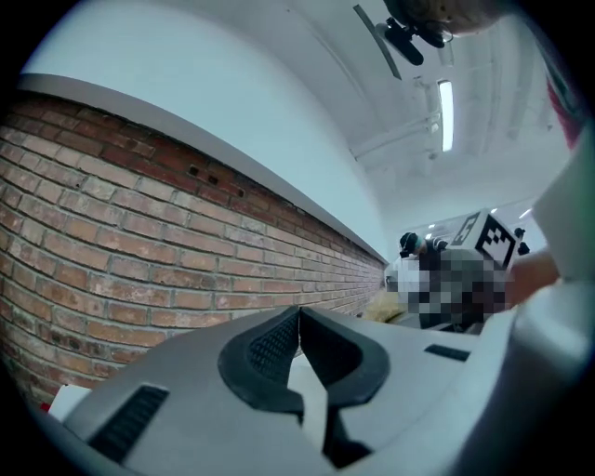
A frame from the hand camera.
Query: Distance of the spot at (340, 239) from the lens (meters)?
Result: That's 1.192 meters.
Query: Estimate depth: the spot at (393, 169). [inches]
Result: It's 95.7 inches away.
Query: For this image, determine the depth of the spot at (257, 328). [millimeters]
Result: That's 70 millimeters.
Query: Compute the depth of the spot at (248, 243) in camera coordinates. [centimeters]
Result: About 53.0 centimeters.
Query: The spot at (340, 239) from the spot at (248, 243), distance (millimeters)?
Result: It's about 871 millimeters.
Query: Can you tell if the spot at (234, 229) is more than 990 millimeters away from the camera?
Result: no
